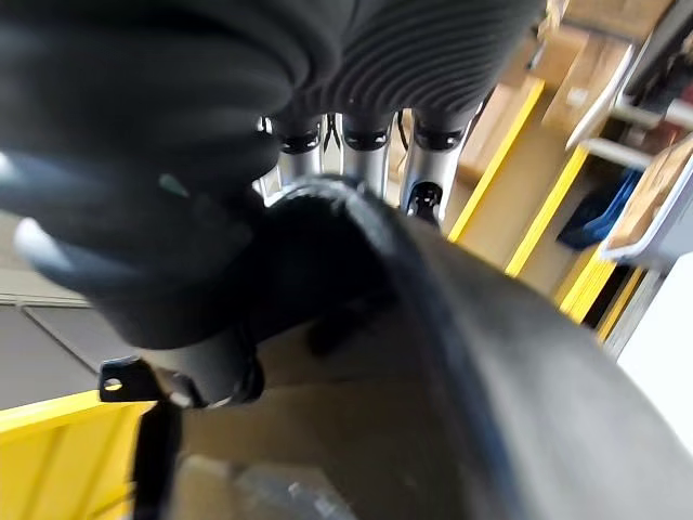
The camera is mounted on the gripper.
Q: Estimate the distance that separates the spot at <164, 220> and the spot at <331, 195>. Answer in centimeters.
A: 3.6
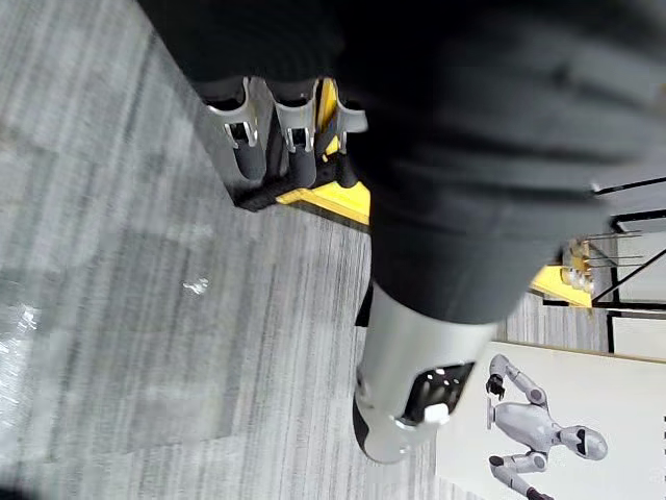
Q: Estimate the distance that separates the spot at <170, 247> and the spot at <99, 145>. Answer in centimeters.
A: 19.4
